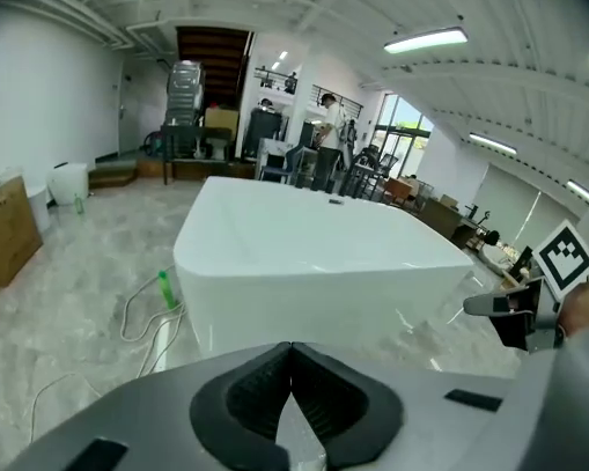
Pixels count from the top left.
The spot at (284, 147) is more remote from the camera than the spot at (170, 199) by 70.7 cm.
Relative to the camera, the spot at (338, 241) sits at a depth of 101.4 cm.
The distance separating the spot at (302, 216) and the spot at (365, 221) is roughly 41.1 cm.
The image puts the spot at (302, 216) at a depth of 96.2 cm.
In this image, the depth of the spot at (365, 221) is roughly 106.2 cm.
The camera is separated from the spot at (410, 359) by 76.5 cm.
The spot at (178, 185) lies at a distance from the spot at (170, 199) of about 59.3 cm.
